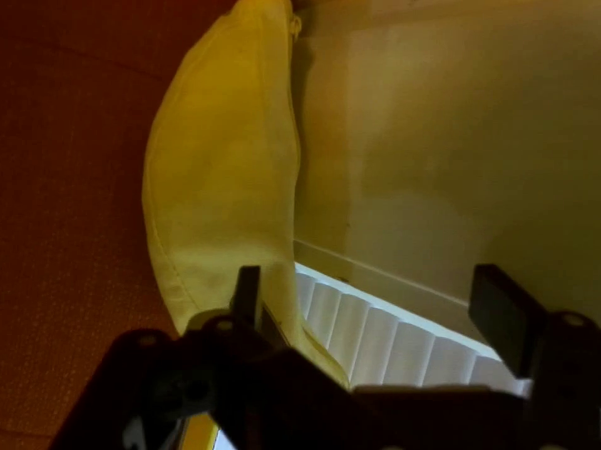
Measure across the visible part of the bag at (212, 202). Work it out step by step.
Real size: about 6.6 cm
Edge pixels: (143, 211), (295, 192)
Apparent size = sqrt((295 - 143)^2 + (211 - 192)^2) = 153 px
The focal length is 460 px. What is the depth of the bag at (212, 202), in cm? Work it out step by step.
Distance from the camera = focal length * real size / apparent size = 460 * 6.6 / 153 = 19.8 cm
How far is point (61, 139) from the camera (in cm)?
21.9
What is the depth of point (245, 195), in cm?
19.7
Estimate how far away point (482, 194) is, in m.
0.166
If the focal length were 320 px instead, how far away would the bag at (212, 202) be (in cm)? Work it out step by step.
Distance from the camera = focal length * real size / apparent size = 320 * 6.6 / 153 = 13.8 cm
